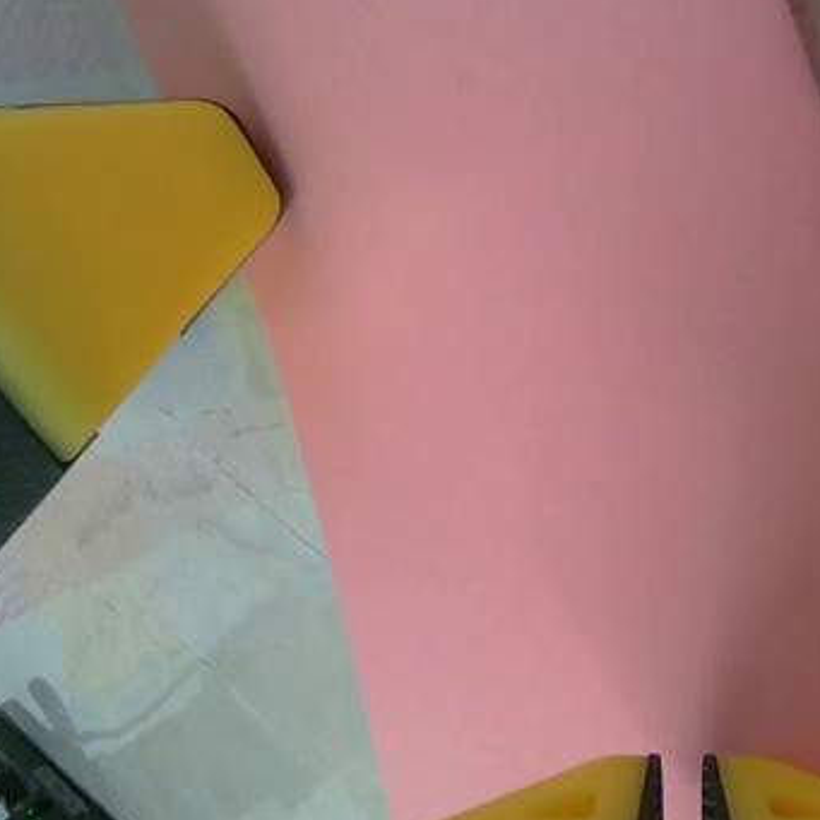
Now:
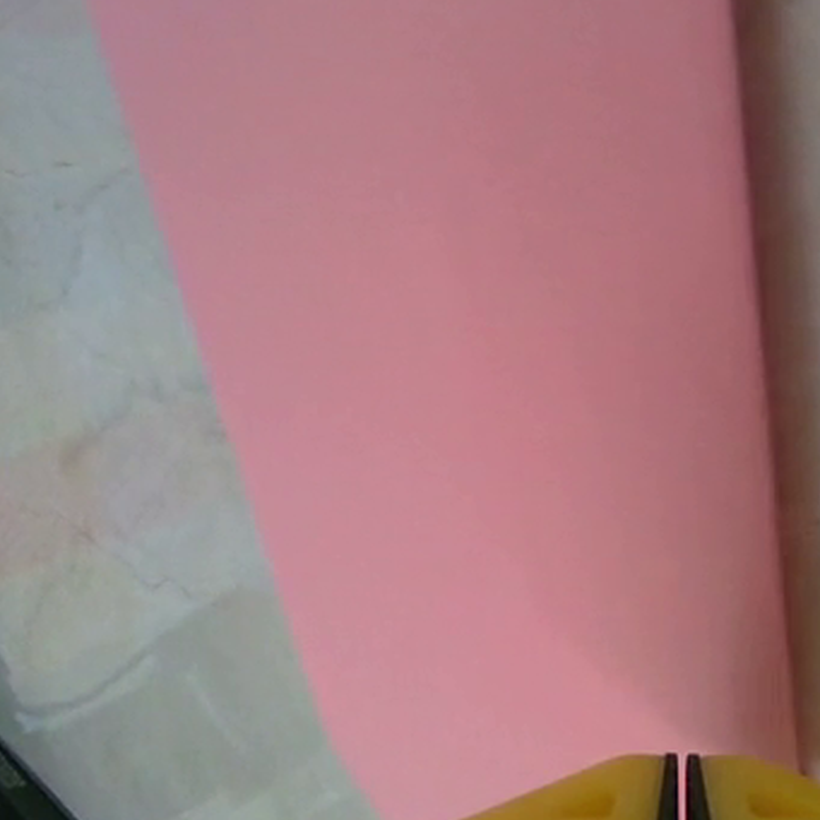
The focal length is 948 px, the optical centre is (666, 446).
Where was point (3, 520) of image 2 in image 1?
[40, 567]
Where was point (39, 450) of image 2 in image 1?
[63, 510]
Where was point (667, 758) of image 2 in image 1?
on the gripper
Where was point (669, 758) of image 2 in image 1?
on the gripper
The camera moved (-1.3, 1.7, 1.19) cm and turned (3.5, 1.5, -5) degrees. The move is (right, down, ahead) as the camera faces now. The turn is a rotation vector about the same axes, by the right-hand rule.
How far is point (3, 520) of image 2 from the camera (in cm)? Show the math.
In image 1: (40, 567)
Lens distortion: too large to triangulate
Depth: about 28.0 cm
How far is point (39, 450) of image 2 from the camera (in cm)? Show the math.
In image 1: (63, 510)
Lens distortion: small
Corrected for the turn = (63, 510) rotated by (-3.5, -1.5, 5) degrees = (19, 515)
Disparity in y = 515 - 450 = 65 px
Pixels from centre = 515 - 446 = 69 px
Depth = (focal length * move down - pixels from centre * move ahead) / disparity = (948 * 1.7 - 69 * 1.19) / 65 = (1611.6 - 82.11) / 65 = 1529.49 / 65 = 23.5 cm
